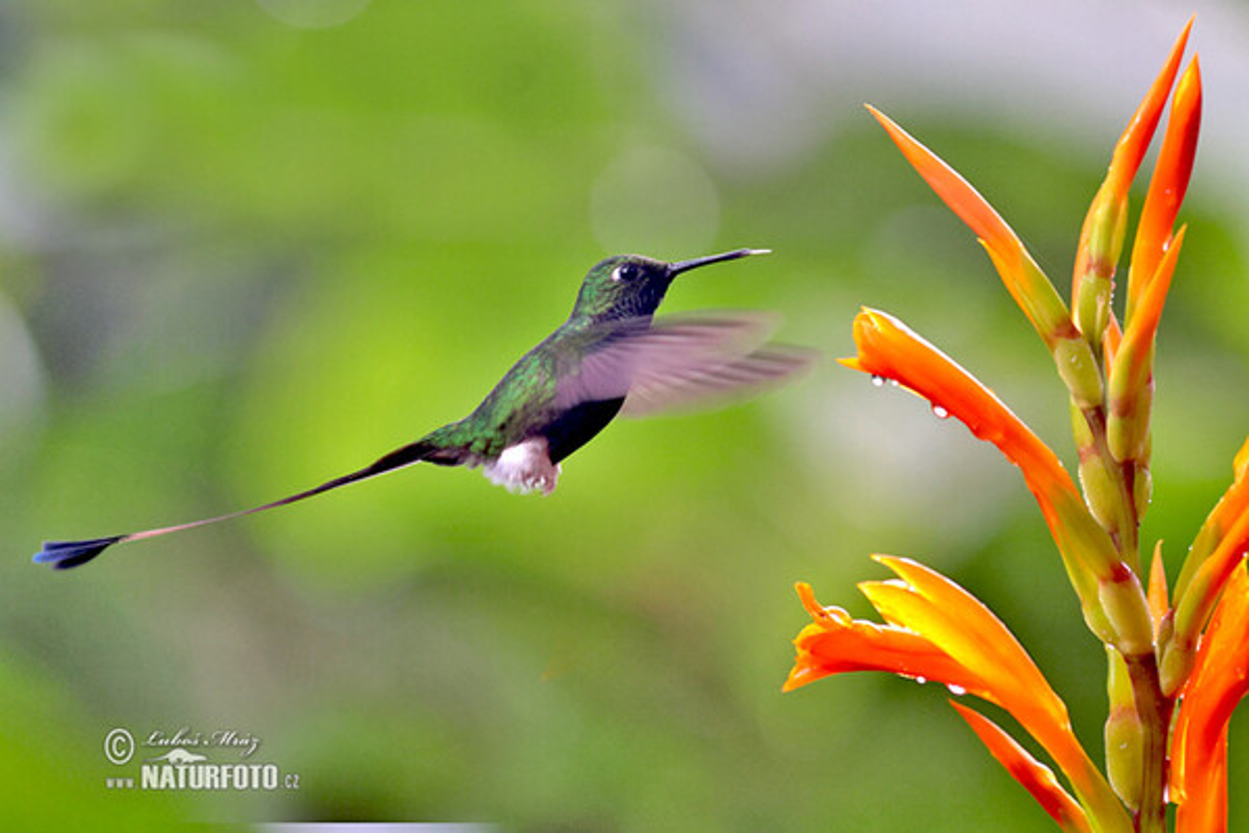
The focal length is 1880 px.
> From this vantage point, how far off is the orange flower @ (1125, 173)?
That's 24.2 centimeters.
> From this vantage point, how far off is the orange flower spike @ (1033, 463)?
That's 24.5 centimeters.
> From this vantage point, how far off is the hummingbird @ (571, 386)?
That's 32.8 centimeters.
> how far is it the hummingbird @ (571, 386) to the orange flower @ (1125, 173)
I get 11.6 centimeters.
